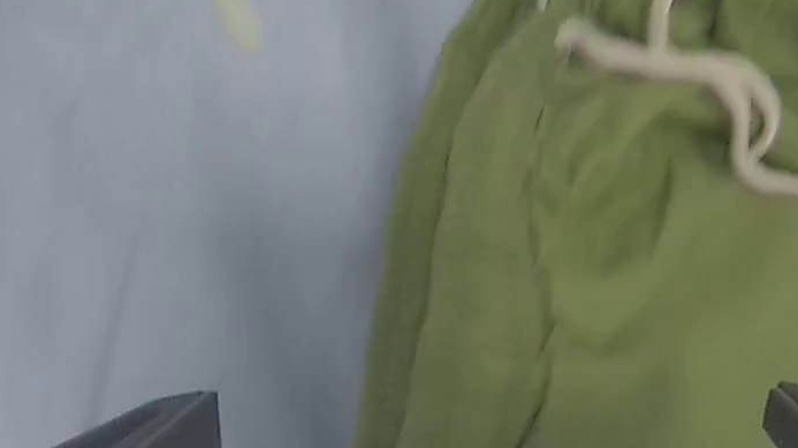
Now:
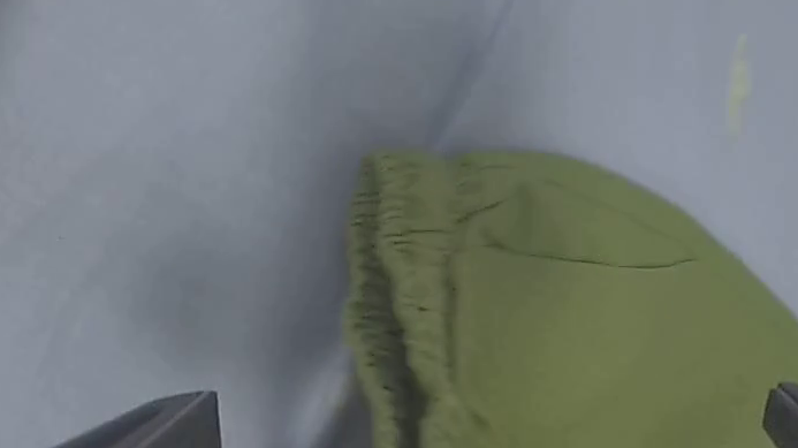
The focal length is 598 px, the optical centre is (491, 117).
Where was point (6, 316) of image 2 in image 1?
out of view
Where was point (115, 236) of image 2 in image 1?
out of view
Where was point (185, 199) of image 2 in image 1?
out of view
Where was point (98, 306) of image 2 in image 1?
out of view
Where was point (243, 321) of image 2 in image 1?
out of view
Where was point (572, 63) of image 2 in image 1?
out of view
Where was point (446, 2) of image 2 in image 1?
out of view
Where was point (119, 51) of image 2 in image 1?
out of view
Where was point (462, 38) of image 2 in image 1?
out of view
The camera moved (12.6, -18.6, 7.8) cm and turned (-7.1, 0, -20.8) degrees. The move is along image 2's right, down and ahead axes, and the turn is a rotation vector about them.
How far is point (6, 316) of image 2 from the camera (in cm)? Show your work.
Match in image 1: out of view, so can't triangulate
Depth ≈ 10.8 cm
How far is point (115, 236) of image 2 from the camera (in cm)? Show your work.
Match in image 1: out of view, so can't triangulate
Depth ≈ 12.5 cm
